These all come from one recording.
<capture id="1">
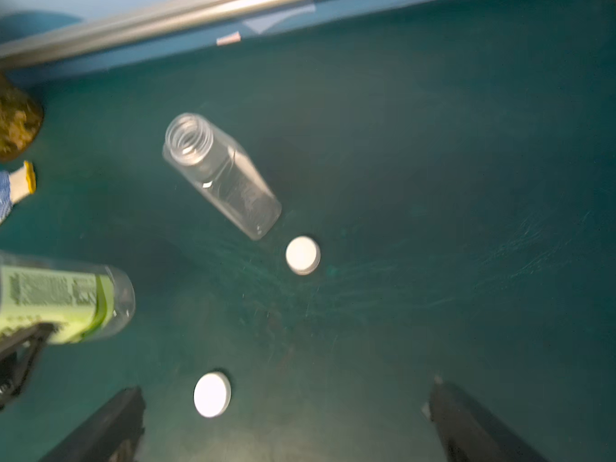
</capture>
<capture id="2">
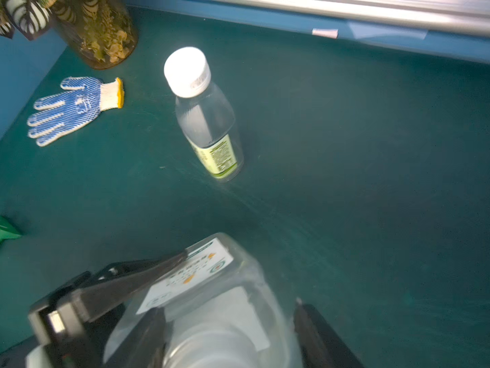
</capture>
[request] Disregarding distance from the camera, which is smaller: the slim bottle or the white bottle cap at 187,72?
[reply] white bottle cap
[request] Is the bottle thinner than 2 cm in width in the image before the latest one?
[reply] nope
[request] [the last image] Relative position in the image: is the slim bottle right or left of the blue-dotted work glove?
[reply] right
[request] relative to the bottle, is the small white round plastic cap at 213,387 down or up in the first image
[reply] down
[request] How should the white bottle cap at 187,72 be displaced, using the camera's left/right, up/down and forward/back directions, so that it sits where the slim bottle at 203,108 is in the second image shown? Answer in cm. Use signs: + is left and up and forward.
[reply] -1.1, -1.7, 3.5
